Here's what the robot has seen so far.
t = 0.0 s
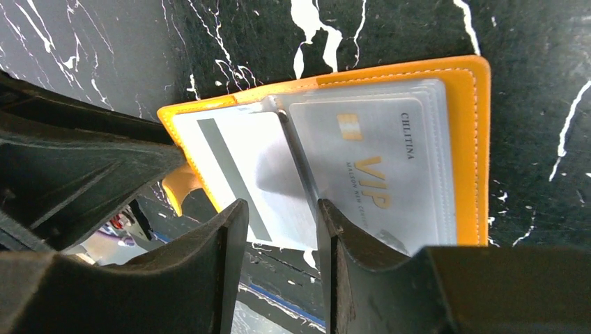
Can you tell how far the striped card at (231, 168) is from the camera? 16.6 cm
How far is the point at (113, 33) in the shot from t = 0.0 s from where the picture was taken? 16.7 cm
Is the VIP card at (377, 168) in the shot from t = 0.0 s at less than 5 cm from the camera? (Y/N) N
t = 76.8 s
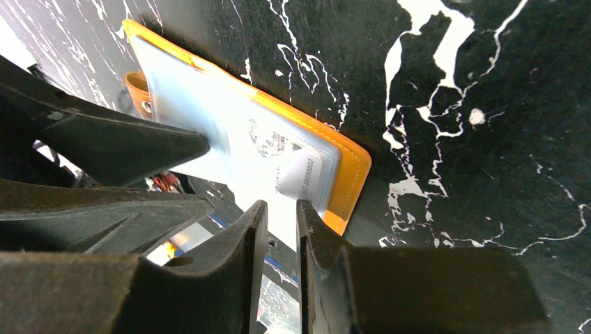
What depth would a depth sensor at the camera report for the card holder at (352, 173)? 12.2 cm
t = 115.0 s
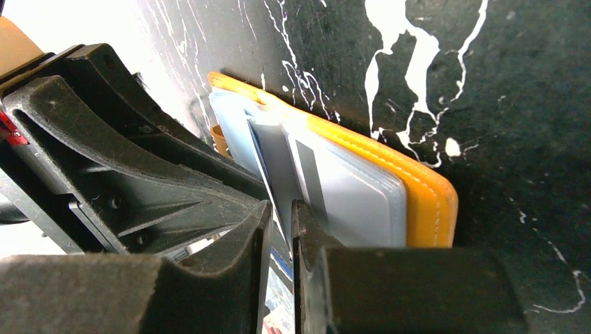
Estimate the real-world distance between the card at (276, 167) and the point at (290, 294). 25.7 cm
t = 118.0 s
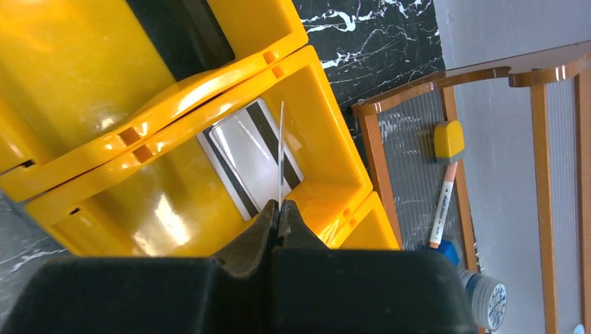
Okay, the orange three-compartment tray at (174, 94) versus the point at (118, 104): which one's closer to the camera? the orange three-compartment tray at (174, 94)
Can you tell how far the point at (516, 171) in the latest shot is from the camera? 45.6 cm
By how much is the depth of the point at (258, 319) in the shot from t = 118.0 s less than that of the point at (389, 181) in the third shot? 2.2 cm
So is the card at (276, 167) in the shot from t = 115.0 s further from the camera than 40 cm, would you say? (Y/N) N
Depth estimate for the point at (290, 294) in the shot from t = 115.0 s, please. 35.4 cm
